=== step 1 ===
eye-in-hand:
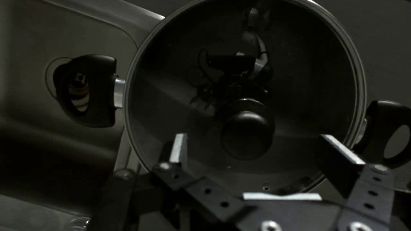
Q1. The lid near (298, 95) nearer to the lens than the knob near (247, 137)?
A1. No

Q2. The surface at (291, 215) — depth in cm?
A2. 8.8

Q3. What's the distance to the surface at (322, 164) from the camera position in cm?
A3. 15.4

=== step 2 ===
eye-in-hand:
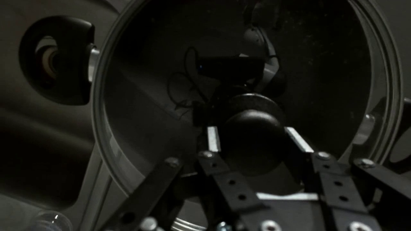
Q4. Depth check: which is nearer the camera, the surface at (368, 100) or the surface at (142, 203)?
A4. surface at (142, 203)

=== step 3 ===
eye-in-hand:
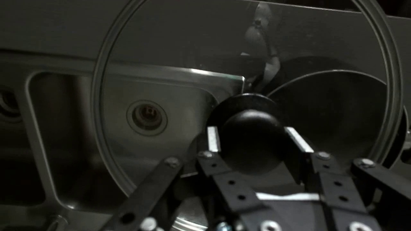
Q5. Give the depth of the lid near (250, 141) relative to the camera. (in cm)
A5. 15.7

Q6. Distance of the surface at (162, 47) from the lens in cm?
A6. 39.1

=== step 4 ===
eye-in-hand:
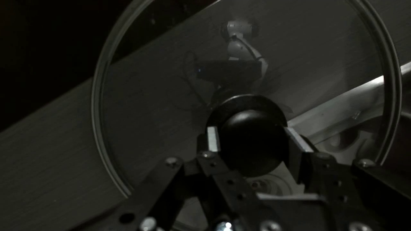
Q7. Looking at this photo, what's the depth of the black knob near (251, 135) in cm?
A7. 15.4

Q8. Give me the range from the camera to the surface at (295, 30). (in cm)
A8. 18.7

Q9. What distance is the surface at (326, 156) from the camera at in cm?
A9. 12.5

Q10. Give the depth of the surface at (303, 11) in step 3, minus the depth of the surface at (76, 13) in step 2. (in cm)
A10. -11.1

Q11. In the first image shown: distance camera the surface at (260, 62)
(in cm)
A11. 31.5

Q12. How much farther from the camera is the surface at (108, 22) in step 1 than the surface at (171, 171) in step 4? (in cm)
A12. 21.5

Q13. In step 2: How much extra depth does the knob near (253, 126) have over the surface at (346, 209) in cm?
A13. 7.2

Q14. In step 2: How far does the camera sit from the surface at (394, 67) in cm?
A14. 18.0

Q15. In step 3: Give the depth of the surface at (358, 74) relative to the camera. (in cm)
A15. 29.1

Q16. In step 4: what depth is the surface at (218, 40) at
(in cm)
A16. 18.8

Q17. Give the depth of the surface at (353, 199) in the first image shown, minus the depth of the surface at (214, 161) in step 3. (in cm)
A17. -3.1

